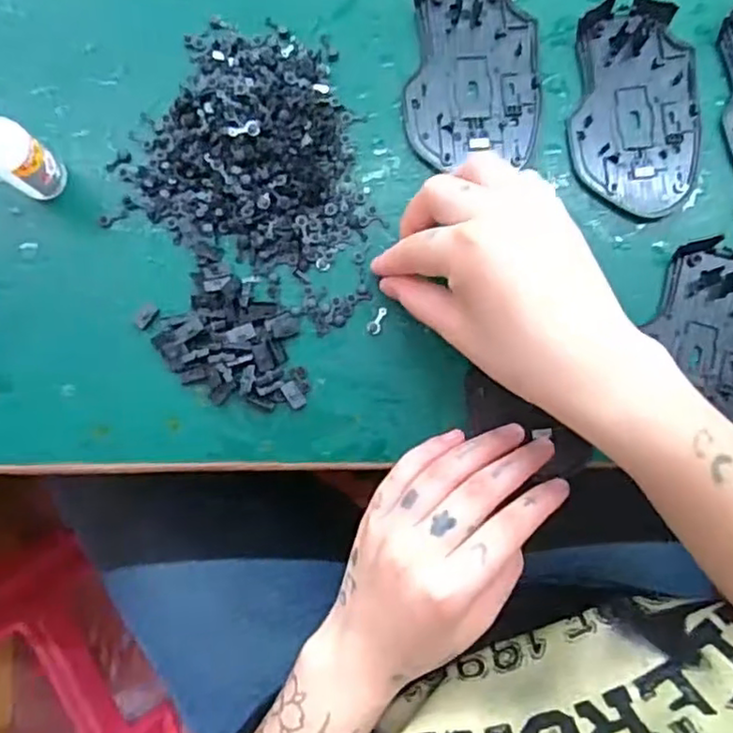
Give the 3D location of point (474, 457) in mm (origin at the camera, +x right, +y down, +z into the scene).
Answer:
(53, 45, 317)

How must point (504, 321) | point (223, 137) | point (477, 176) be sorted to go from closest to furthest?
point (504, 321), point (477, 176), point (223, 137)

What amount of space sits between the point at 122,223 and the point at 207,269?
0.050m

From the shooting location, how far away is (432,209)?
0.990 ft

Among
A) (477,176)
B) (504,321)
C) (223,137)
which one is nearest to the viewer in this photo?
(504,321)

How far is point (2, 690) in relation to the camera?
3.460ft

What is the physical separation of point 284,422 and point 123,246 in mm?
123

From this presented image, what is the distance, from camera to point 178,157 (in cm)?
34.7

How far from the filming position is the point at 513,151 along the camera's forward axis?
0.354 metres

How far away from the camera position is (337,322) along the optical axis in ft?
1.137

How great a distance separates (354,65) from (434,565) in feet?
0.861

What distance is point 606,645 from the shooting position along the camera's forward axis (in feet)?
1.126

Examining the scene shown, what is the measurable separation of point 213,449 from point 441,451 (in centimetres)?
11.7

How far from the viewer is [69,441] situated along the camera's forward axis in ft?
1.130

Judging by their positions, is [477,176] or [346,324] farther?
[346,324]

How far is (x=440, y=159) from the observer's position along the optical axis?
0.352 metres

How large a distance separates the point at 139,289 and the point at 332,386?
11.1 cm

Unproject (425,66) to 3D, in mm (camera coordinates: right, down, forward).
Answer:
(32, -162, 357)

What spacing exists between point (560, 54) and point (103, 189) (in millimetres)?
254

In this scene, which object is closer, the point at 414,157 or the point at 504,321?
the point at 504,321

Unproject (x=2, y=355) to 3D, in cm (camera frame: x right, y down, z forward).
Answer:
(-18.3, -0.5, 34.6)

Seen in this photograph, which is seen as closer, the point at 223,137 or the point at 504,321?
the point at 504,321

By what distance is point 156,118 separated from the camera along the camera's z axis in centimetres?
35.3
